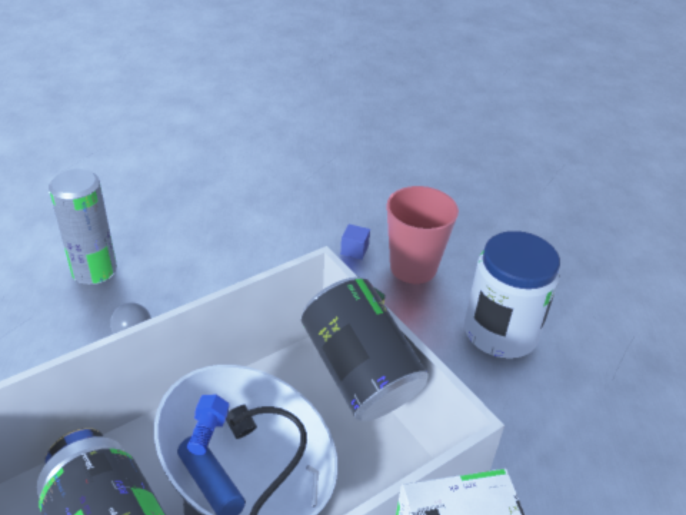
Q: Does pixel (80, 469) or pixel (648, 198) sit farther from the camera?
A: pixel (648, 198)
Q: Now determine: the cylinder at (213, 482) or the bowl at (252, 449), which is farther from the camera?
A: the bowl
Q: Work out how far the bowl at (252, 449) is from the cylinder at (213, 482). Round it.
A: around 9 cm
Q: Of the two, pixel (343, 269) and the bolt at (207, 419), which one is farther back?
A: pixel (343, 269)
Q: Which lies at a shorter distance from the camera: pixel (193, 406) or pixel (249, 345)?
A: pixel (193, 406)
